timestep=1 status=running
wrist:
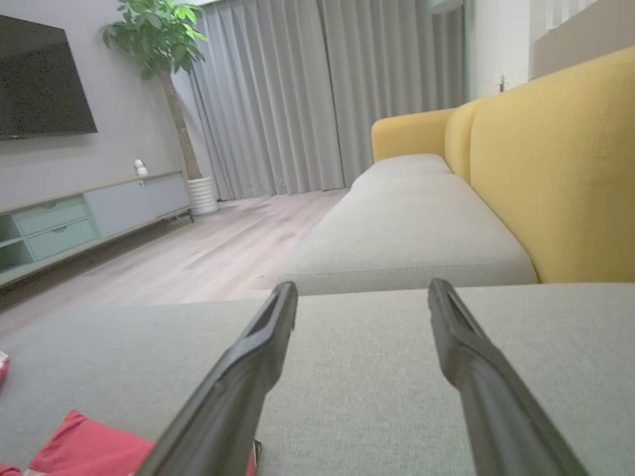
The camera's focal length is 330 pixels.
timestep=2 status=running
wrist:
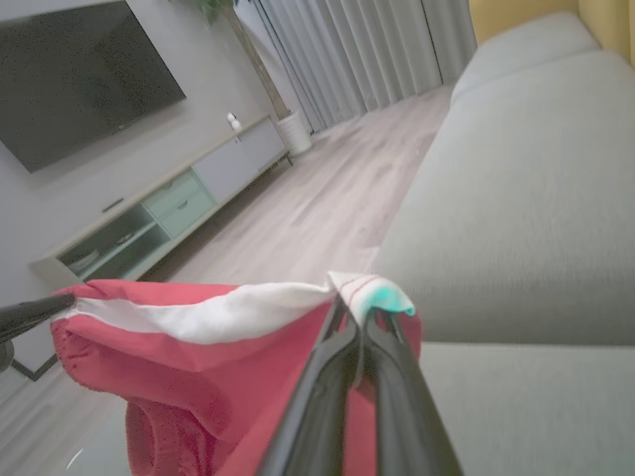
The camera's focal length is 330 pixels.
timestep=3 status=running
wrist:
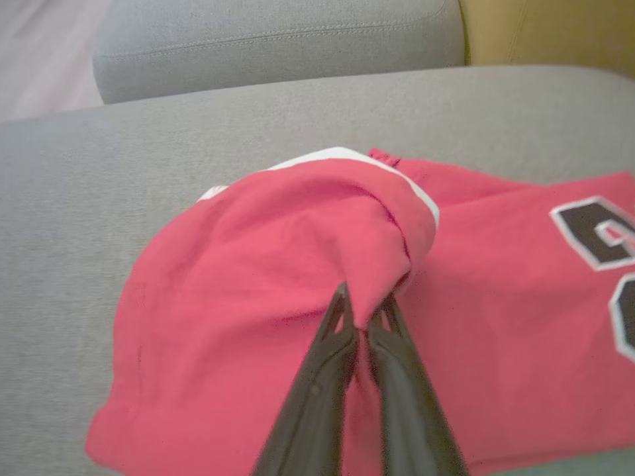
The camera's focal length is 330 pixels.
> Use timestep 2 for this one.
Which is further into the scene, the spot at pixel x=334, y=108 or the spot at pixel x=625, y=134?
Looking at the spot at pixel x=334, y=108 and the spot at pixel x=625, y=134, the one further back is the spot at pixel x=334, y=108.
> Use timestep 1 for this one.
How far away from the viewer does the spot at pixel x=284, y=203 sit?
The camera sees the spot at pixel x=284, y=203 at a depth of 3.48 m.
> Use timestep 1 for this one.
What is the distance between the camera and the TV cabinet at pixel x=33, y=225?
The image puts the TV cabinet at pixel x=33, y=225 at a depth of 1.98 m.
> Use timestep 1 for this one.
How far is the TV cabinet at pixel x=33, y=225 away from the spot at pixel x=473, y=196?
The distance from the TV cabinet at pixel x=33, y=225 to the spot at pixel x=473, y=196 is 2.29 m.
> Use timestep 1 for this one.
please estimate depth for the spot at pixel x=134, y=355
The depth of the spot at pixel x=134, y=355 is 0.42 m.
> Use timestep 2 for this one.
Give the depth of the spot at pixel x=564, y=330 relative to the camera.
Measured from the camera, the spot at pixel x=564, y=330 is 0.40 m away.
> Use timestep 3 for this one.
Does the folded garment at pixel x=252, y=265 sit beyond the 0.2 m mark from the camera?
no
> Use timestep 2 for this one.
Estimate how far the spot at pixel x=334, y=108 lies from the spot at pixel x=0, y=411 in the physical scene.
The direct distance between the spot at pixel x=0, y=411 and the spot at pixel x=334, y=108 works out to 3.68 m.
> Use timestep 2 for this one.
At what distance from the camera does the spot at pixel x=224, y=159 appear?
From where the picture was taken, the spot at pixel x=224, y=159 is about 2.57 m away.
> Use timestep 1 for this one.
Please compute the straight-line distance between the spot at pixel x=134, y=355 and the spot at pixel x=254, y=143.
The distance of the spot at pixel x=134, y=355 from the spot at pixel x=254, y=143 is about 3.83 m.
